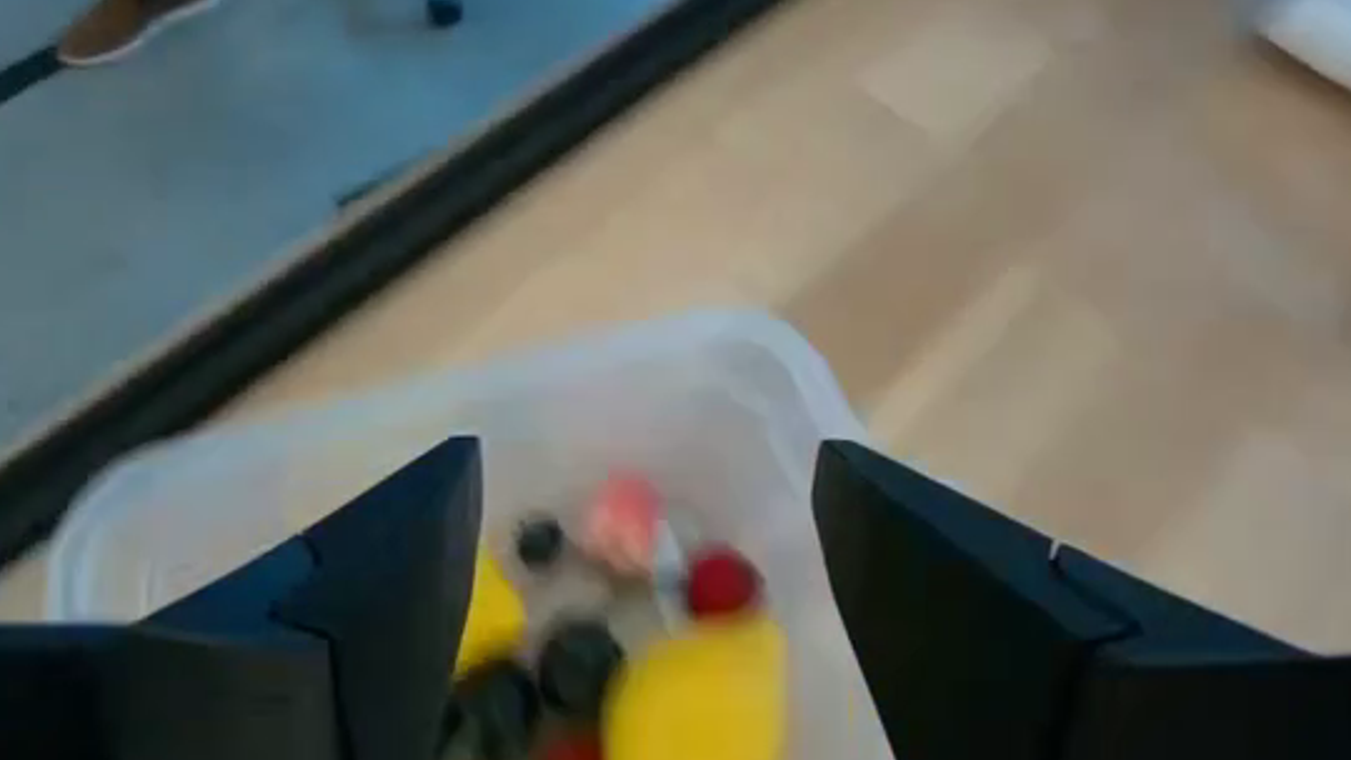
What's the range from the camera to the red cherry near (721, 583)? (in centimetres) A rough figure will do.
Maybe 24 cm.
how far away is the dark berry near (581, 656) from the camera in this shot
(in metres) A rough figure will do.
That's 0.21 m.
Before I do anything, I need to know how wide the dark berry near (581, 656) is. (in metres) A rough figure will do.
0.02 m or so.
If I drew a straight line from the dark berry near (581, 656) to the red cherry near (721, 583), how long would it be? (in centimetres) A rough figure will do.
Estimated: 5 cm.
